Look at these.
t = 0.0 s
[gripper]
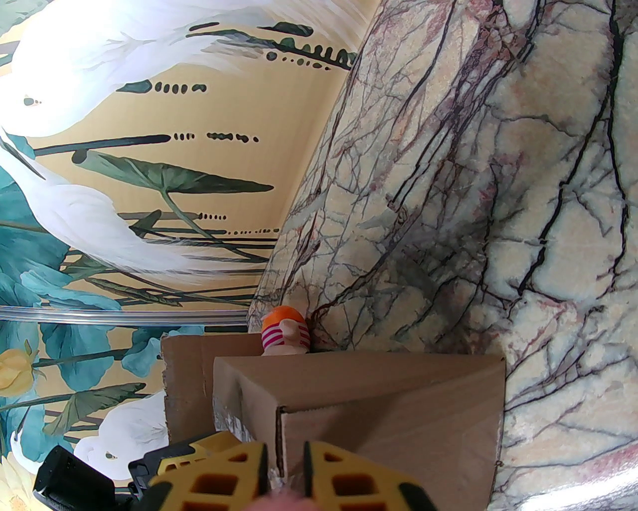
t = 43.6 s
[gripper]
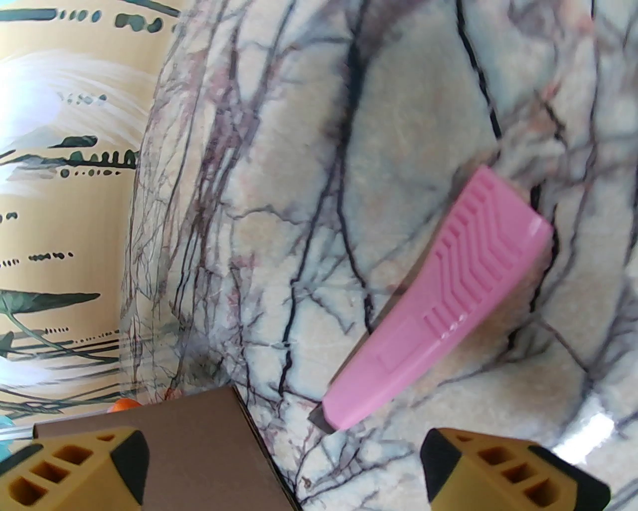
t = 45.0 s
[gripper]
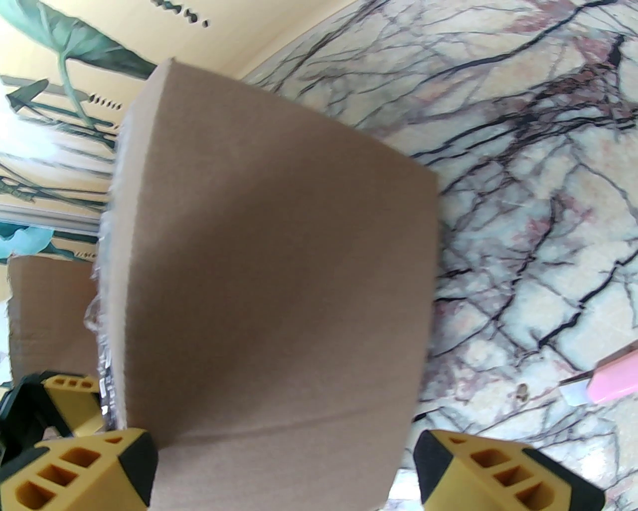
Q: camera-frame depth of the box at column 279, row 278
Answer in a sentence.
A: The distance between the lens and the box at column 279, row 278 is 117 millimetres.
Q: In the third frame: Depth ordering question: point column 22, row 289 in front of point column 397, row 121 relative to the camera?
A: no
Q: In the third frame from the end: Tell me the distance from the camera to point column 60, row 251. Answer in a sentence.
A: From the lens, point column 60, row 251 is about 624 millimetres away.
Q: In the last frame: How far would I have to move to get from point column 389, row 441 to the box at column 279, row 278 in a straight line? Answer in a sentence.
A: The actual distance between point column 389, row 441 and the box at column 279, row 278 is close to 116 millimetres.
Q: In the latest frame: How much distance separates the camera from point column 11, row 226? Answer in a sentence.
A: From where the picture was taken, point column 11, row 226 is about 584 millimetres away.
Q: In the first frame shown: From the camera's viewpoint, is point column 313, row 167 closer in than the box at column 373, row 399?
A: no
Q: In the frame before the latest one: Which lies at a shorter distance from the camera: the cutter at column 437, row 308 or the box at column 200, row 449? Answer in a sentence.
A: When the cutter at column 437, row 308 and the box at column 200, row 449 are compared by distance to the camera, the closer is the cutter.
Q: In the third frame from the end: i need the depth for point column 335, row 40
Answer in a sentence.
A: The camera is separated from point column 335, row 40 by 376 millimetres.
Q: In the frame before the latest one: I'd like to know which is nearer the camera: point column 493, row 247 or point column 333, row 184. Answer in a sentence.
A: Measured from the camera, the closer of point column 493, row 247 and point column 333, row 184 is point column 493, row 247.
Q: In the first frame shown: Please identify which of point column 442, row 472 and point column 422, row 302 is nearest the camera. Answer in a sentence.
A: When point column 442, row 472 and point column 422, row 302 are compared by distance to the camera, the closer is point column 442, row 472.
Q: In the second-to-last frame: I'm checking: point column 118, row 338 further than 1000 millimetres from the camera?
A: no
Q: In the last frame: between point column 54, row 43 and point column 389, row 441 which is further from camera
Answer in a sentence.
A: Of point column 54, row 43 and point column 389, row 441, the one with the larger depth is point column 54, row 43.
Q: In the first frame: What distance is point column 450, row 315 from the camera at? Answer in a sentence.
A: The distance between the lens and point column 450, row 315 is 244 millimetres.
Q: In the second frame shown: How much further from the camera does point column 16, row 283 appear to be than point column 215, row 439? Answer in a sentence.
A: Point column 16, row 283 sits deeper in the scene than point column 215, row 439, by 197 millimetres.
